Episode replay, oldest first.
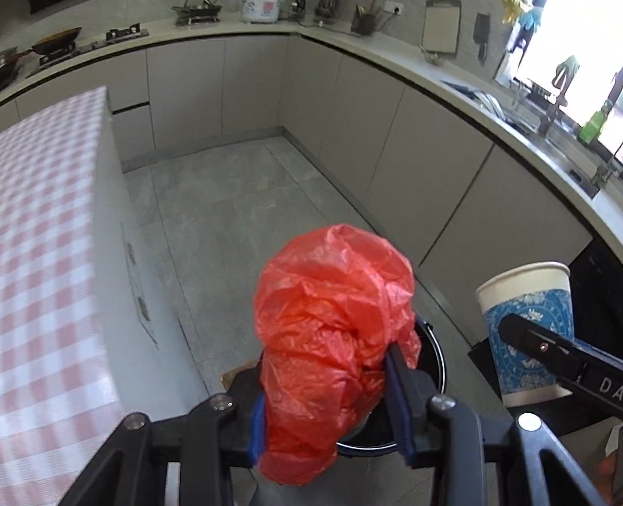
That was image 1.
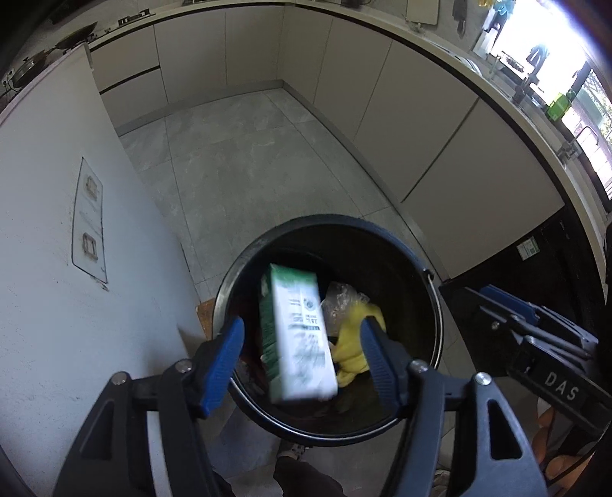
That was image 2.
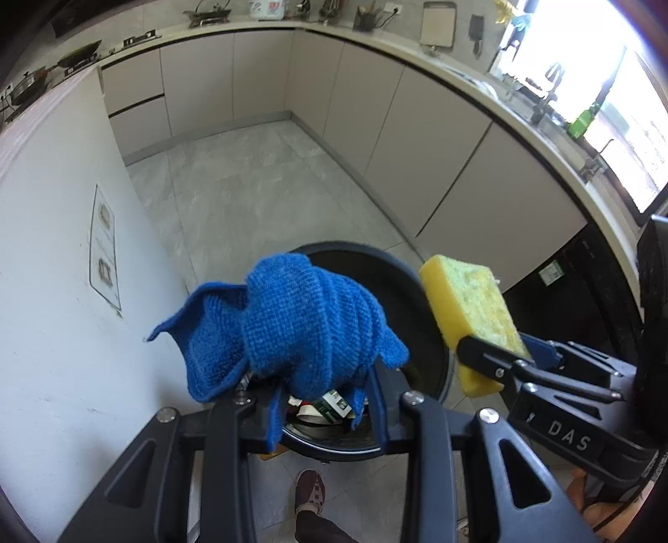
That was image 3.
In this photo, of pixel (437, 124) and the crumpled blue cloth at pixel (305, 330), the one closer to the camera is the crumpled blue cloth at pixel (305, 330).
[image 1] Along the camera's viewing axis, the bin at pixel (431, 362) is 0.389 meters out.
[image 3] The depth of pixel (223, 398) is 0.074 meters.
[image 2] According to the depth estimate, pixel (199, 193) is 1.024 meters from the camera.
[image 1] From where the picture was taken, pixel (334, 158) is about 1.598 meters away.
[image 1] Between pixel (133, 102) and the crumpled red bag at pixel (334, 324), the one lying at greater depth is pixel (133, 102).
